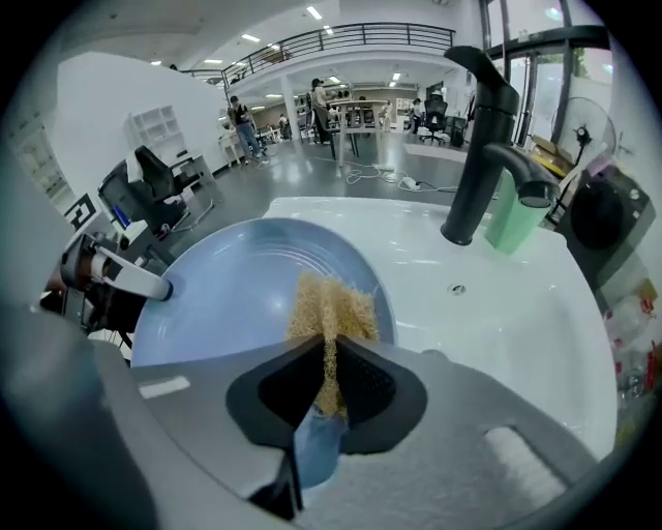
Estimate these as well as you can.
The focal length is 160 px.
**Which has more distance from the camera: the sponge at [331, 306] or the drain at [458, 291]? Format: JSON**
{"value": "drain"}

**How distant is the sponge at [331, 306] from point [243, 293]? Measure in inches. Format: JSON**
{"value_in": 4.2}

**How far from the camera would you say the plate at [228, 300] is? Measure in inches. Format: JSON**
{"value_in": 6.1}

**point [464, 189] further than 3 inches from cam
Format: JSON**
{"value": true}

